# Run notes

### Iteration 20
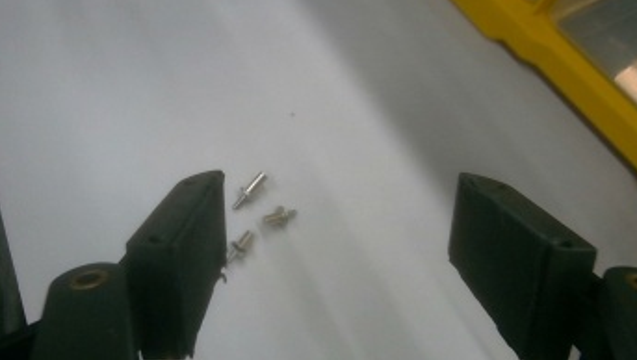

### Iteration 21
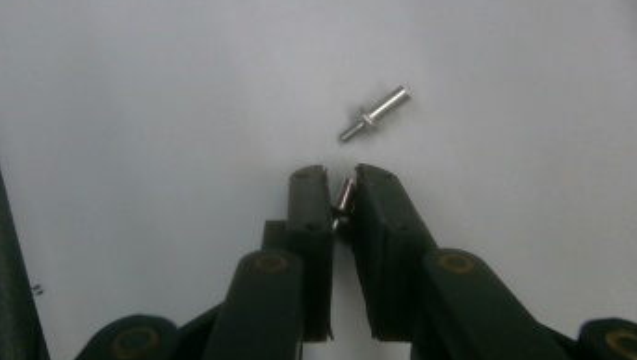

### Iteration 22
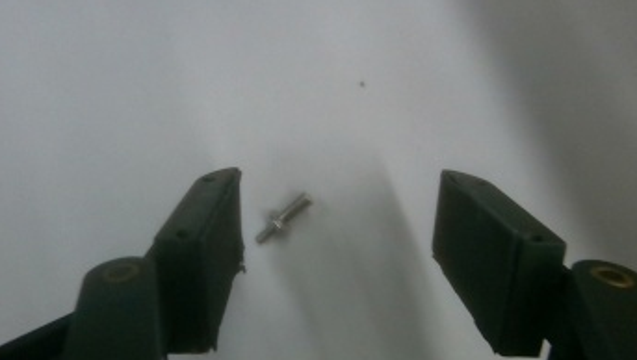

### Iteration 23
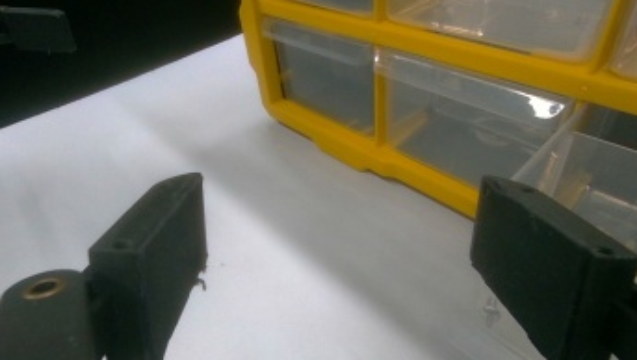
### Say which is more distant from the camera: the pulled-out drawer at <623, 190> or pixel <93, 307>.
the pulled-out drawer at <623, 190>

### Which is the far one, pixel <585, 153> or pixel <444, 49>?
pixel <444, 49>

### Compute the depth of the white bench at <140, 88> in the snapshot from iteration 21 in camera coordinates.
4 in

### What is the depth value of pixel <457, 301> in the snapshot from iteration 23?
9 in

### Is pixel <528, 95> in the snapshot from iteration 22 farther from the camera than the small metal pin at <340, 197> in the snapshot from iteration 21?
yes

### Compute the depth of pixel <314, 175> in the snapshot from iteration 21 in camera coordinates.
4 in

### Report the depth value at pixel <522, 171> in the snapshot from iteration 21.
4 in

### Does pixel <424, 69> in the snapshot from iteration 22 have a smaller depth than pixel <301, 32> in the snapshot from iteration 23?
yes

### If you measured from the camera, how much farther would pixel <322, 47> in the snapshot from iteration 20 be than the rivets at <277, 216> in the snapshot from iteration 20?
2 in

